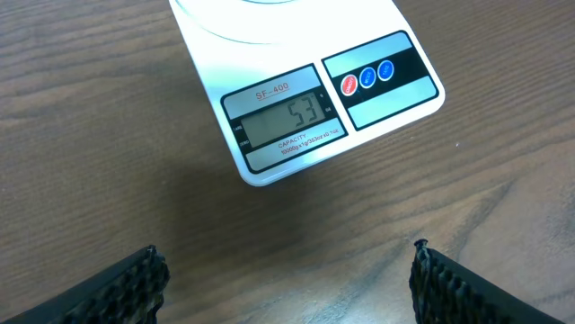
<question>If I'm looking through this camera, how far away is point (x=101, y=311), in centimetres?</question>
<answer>6.7 centimetres</answer>
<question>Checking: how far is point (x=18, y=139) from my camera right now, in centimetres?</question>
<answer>19.8 centimetres</answer>
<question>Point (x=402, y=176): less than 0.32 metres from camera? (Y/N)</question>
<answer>Y</answer>
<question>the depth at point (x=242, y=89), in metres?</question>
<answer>0.191 metres</answer>
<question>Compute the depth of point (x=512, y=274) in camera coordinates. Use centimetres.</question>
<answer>18.1 centimetres</answer>
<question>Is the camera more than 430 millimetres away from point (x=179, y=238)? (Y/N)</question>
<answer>N</answer>
